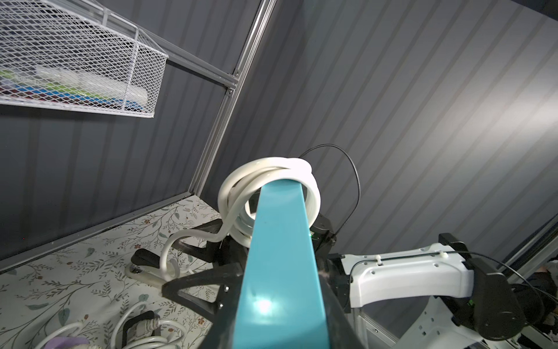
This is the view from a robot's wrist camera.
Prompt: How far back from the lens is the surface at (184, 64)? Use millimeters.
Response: 481 mm

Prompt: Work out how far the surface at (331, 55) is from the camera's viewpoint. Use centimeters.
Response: 61.2 cm

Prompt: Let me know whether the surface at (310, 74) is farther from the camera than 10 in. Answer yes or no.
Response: Yes

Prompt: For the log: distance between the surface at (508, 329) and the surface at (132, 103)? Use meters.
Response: 0.652 m

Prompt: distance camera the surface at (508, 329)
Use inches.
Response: 10.9 in

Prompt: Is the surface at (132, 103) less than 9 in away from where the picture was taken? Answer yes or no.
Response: No

